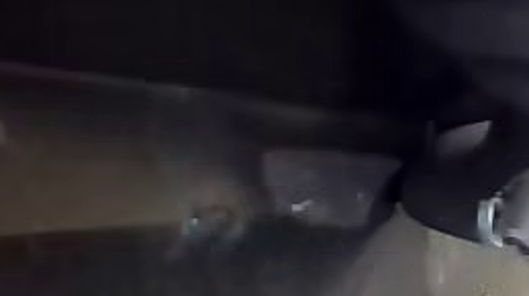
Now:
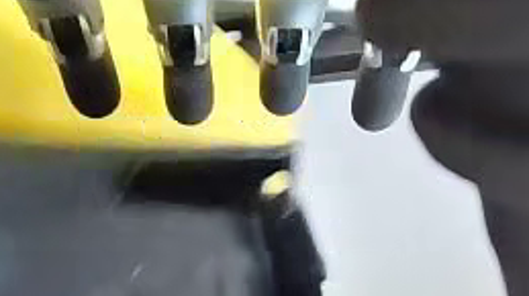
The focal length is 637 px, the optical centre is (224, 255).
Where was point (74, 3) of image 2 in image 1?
moved
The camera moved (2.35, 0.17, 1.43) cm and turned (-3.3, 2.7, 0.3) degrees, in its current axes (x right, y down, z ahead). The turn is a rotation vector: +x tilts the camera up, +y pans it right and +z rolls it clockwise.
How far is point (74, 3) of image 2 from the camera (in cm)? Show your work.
Same point in image 1: it moved, so can't triangulate
Estimated depth: about 12.5 cm
